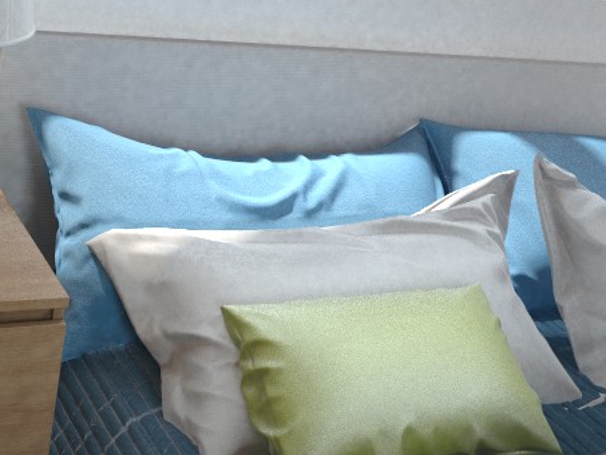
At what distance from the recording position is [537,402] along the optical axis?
1.86 m

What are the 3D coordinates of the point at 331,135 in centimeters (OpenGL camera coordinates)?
(6, 19, -247)

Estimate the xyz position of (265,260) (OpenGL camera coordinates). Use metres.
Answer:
(-0.06, -0.05, -1.92)

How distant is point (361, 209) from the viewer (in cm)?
223

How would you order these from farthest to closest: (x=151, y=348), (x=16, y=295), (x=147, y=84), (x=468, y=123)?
(x=468, y=123) → (x=147, y=84) → (x=151, y=348) → (x=16, y=295)

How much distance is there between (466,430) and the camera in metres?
1.77

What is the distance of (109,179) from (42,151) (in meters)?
0.14

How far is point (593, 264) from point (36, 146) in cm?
107

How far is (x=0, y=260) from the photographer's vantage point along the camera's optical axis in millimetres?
1753

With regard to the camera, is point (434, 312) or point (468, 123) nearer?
point (434, 312)

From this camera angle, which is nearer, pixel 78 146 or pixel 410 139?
pixel 78 146

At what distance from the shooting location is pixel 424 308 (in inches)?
73.2

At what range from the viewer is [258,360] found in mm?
1764

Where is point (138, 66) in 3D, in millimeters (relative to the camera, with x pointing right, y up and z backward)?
(-312, 306, -2221)

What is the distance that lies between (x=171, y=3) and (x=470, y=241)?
0.73 meters

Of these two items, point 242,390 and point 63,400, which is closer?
point 242,390

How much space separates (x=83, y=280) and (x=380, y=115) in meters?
0.81

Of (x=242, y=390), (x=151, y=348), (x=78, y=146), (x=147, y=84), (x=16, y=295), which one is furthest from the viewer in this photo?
(x=147, y=84)

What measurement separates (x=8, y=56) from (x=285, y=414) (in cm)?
85

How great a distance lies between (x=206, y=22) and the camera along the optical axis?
229cm

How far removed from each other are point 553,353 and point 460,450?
1.32ft

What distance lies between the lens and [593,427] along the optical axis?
2.01m

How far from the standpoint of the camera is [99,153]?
205 centimetres
